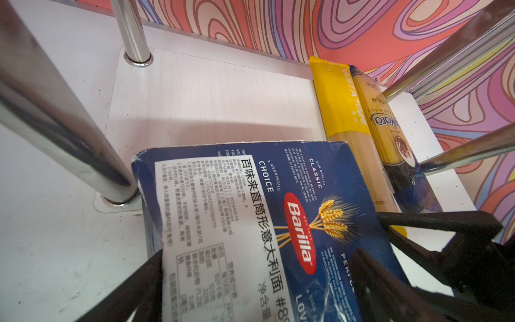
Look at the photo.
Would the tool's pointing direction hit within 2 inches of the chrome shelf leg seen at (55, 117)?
no
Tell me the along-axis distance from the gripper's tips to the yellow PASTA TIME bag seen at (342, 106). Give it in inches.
9.2 inches
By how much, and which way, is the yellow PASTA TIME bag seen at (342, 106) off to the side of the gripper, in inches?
right 5.5 inches
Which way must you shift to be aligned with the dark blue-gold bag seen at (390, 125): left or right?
right
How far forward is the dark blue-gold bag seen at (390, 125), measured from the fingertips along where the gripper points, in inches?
9.9 inches
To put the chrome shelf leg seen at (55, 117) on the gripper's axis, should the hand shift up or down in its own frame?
up
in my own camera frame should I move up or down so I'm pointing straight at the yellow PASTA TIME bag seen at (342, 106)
up
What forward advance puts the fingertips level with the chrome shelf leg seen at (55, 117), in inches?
0.4 inches
